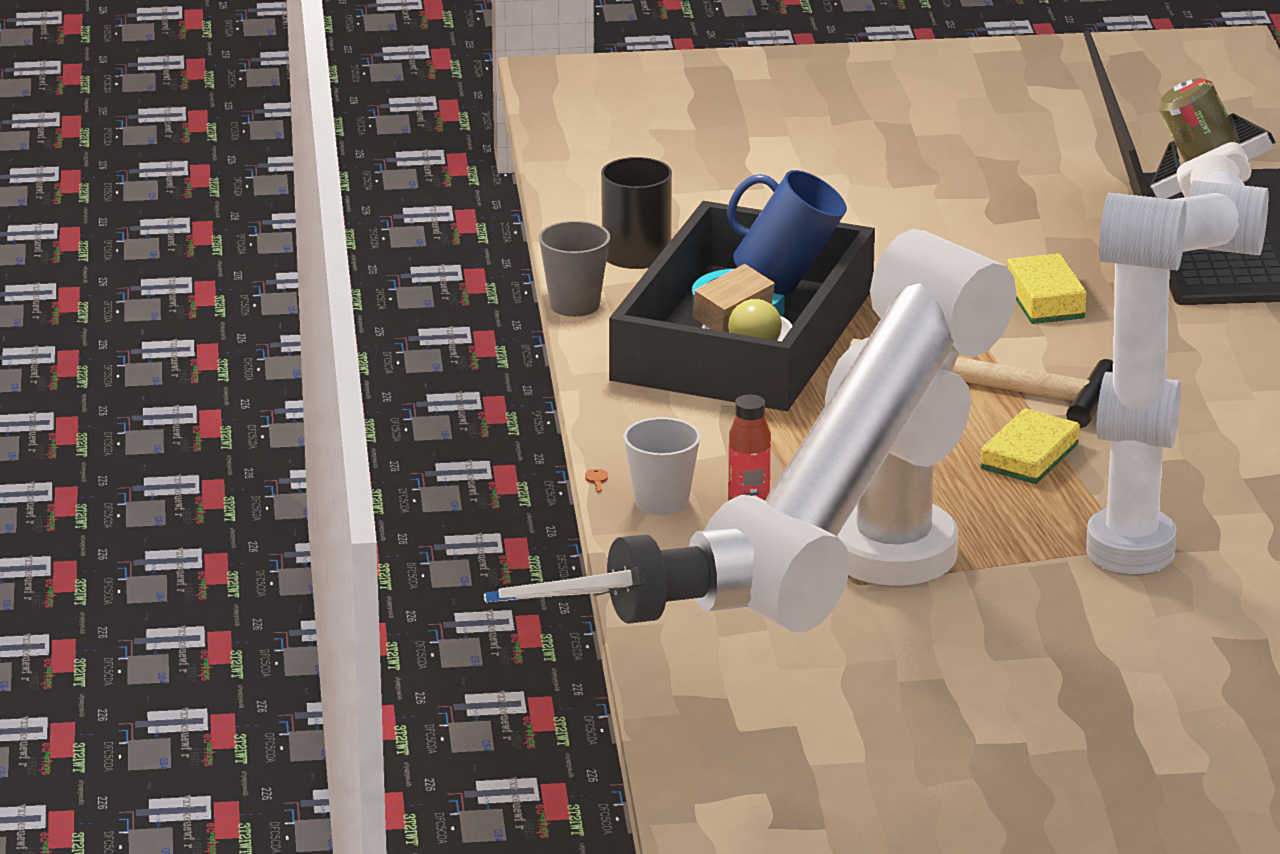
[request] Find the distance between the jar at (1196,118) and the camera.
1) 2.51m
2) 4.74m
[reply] 2) 4.74m
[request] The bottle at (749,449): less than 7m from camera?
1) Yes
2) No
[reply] 1) Yes
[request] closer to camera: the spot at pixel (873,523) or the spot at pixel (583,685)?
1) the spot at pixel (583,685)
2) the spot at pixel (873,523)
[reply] 2) the spot at pixel (873,523)
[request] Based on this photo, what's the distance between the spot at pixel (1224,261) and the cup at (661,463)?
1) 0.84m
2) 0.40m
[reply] 1) 0.84m
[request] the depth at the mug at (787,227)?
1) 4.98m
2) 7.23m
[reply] 1) 4.98m
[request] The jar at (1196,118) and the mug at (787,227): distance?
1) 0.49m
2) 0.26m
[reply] 1) 0.49m
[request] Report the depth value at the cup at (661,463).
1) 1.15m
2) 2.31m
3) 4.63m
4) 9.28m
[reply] 3) 4.63m
